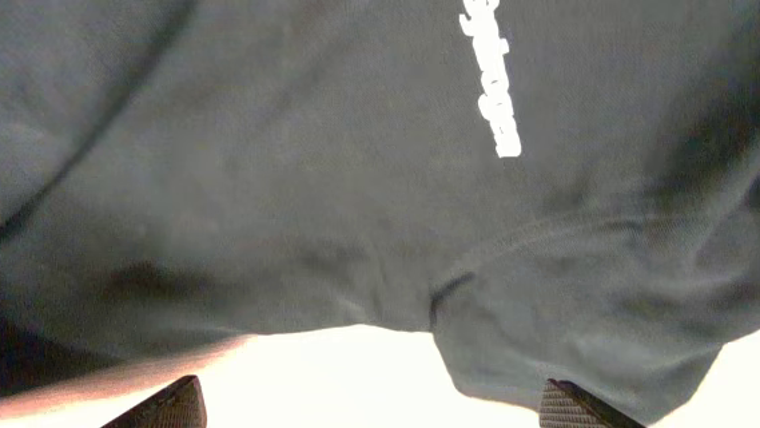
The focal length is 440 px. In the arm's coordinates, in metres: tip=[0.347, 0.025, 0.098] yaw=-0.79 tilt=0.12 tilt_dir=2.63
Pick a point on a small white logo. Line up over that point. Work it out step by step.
Small white logo: at (480, 26)
Spot straight below the gripper: (410, 210)
Offset right in the picture ≈ 0.023 m
Offset up in the picture ≈ 0.073 m
Picture right, in the arm's axes = (cos(yaw), sin(yaw)) = (cos(-0.79), sin(-0.79)) = (0.704, -0.710)
Picture up, in the arm's axes = (-sin(yaw), cos(yaw)) = (0.710, 0.704)
Move = offset right × picture right + offset up × picture up = 0.023 × (0.704, -0.710) + 0.073 × (0.710, 0.704) = (0.068, 0.035) m
New position = tip + move = (0.347, 0.025) + (0.068, 0.035) = (0.415, 0.060) m
Distance to move = √(0.068² + 0.035²) = 0.076 m
Already lined up (within 0.02 m)? 0.076 ≥ 0.02, so no
